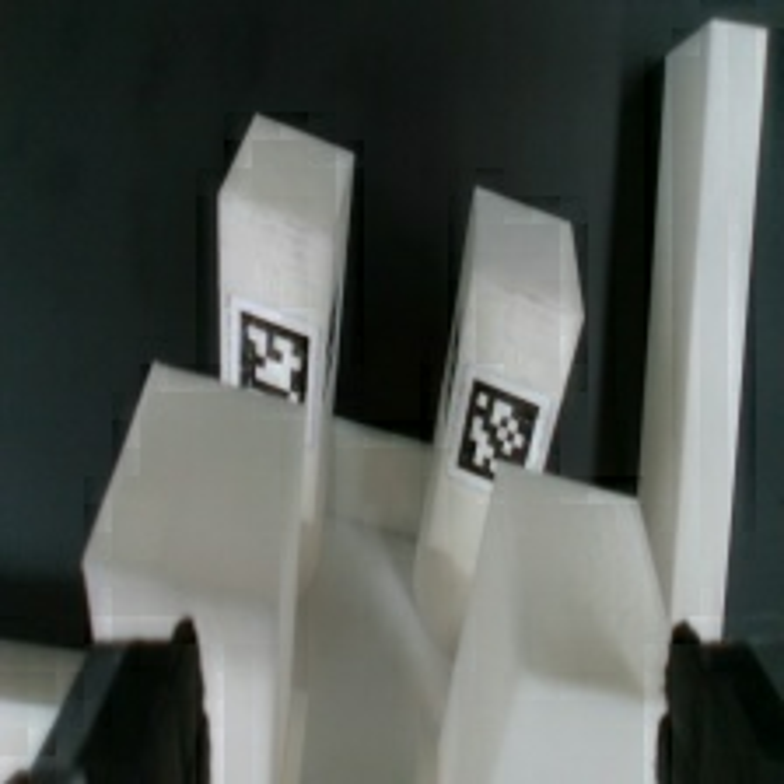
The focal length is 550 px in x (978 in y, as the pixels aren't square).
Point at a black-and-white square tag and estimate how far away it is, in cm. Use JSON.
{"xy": [498, 425], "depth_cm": 16.3}
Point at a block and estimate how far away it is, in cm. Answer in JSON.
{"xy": [519, 313], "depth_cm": 14.9}
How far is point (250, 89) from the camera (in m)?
0.210
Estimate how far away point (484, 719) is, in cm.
11.0
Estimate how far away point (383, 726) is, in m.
0.178
